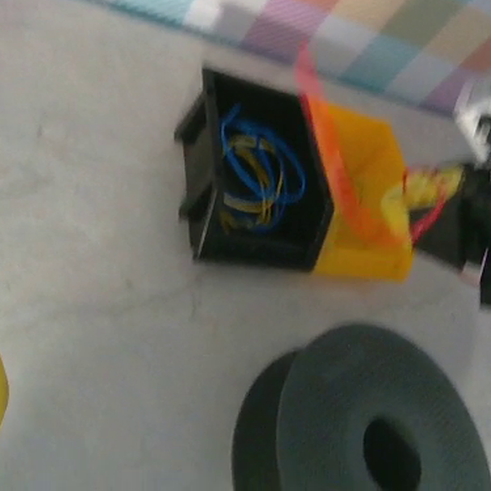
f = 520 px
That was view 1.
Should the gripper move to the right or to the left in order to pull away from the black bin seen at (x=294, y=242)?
left

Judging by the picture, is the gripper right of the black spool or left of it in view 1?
left

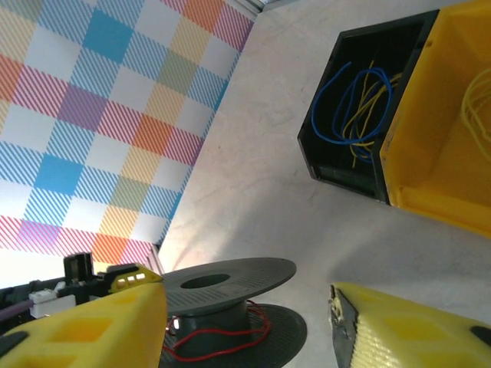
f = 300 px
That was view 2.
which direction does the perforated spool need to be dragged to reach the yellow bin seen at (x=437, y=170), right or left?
right

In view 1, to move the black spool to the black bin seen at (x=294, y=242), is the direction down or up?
up

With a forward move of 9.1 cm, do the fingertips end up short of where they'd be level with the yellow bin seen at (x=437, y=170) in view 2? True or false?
true

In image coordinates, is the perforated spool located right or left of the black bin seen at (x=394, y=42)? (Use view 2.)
left

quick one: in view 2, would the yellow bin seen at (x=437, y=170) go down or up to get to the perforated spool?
down

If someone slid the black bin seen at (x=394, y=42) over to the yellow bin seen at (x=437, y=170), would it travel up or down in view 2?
down

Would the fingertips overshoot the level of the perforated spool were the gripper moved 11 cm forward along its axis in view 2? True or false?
false

